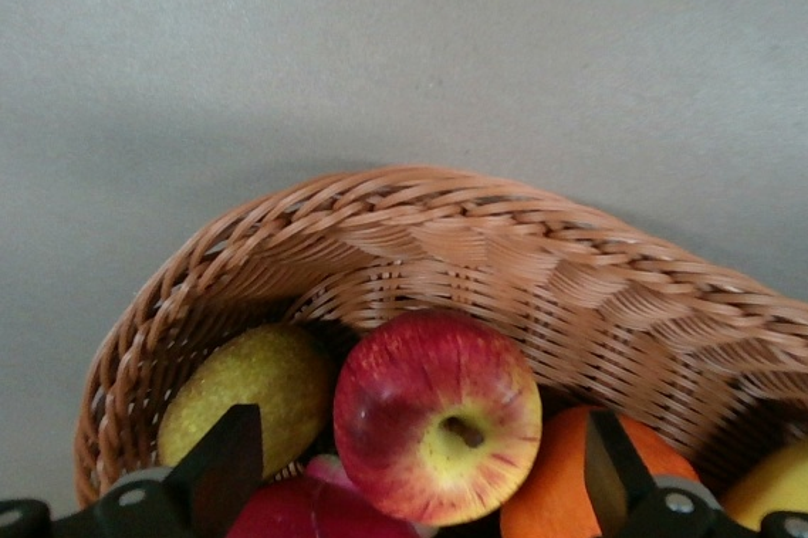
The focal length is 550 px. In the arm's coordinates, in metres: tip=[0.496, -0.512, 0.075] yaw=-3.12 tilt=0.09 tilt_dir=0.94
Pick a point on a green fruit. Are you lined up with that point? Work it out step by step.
Green fruit: at (276, 368)
Going straight down, the gripper lands at: (425, 436)
Gap right in the image ≈ -0.052 m
Gap up in the image ≈ 0.015 m
Image right, in the arm's axes = (cos(yaw), sin(yaw)) = (cos(-3.12), sin(-3.12)) = (-1.000, -0.022)
Image up, in the arm's axes = (-sin(yaw), cos(yaw)) = (0.022, -1.000)
Move = gap right × image right + gap up × image up = -0.052 × (-1.000, -0.022) + 0.015 × (0.022, -1.000) = (0.052, -0.014) m
Goal = tip + move = (0.496, -0.512) + (0.052, -0.014) = (0.548, -0.526) m
Length of the move = √(0.052² + (-0.014)²) = 0.054 m
Lined up (within 0.02 m)? 0.054 ≥ 0.02, so no
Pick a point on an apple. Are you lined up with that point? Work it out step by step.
Apple: at (436, 393)
Going straight down, the gripper lands at: (425, 436)
Gap right in the image ≈ 0.003 m
Gap up in the image ≈ 0.013 m
Image right, in the arm's axes = (cos(yaw), sin(yaw)) = (cos(-3.12), sin(-3.12)) = (-1.000, -0.022)
Image up, in the arm's axes = (-sin(yaw), cos(yaw)) = (0.022, -1.000)
Move = gap right × image right + gap up × image up = 0.003 × (-1.000, -0.022) + 0.013 × (0.022, -1.000) = (-0.003, -0.013) m
Goal = tip + move = (0.496, -0.512) + (-0.003, -0.013) = (0.493, -0.525) m
Length of the move = √((-0.003)² + (-0.013)²) = 0.013 m
Lined up (within 0.02 m)? 0.013 < 0.02, so yes
